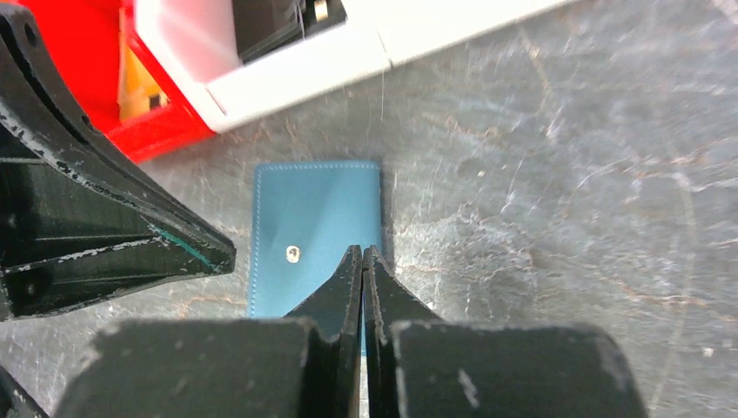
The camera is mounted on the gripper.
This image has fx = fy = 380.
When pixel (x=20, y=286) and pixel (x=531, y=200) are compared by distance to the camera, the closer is pixel (x=20, y=286).
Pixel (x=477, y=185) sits 200 mm from the camera.
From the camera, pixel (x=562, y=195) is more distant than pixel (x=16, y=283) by 53 mm.
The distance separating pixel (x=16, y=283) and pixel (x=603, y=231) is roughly 238 mm.
